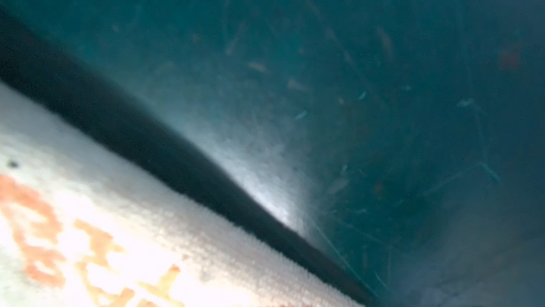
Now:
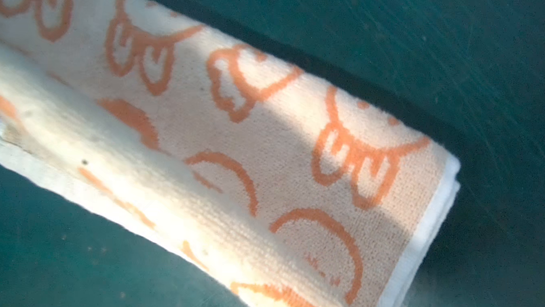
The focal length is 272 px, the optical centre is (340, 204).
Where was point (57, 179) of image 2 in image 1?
out of view
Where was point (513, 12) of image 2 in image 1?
[392, 290]
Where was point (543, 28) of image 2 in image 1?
out of view
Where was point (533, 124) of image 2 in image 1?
out of view
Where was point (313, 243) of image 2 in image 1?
out of view
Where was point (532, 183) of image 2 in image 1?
out of view
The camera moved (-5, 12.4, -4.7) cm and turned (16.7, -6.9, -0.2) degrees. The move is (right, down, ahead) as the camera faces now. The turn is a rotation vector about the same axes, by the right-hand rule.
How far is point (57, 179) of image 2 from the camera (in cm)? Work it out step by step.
In image 1: out of view, so can't triangulate
Estimated depth: about 15.9 cm
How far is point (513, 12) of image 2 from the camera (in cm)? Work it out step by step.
In image 1: (392, 290)
Lens distortion: small, but non-square pixels can throw off triangulation
Estimated depth: about 11.7 cm
